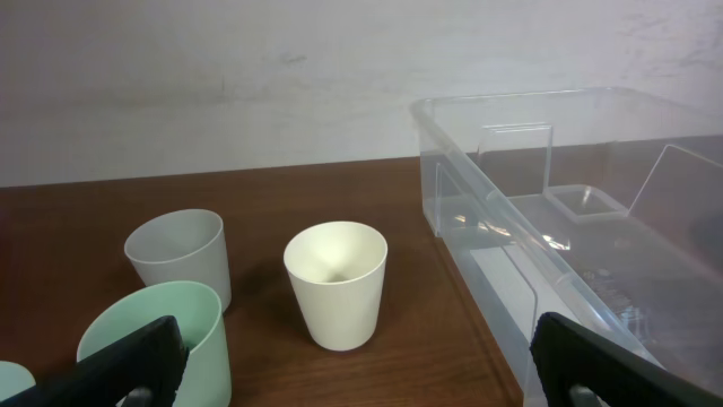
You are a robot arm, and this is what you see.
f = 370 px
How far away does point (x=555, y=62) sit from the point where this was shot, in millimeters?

585 mm

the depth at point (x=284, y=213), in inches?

19.3 in

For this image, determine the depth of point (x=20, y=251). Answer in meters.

0.436 m

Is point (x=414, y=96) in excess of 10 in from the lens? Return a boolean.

true

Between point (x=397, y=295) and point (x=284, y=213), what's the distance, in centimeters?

21.2 cm

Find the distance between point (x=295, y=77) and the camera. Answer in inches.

22.0 in

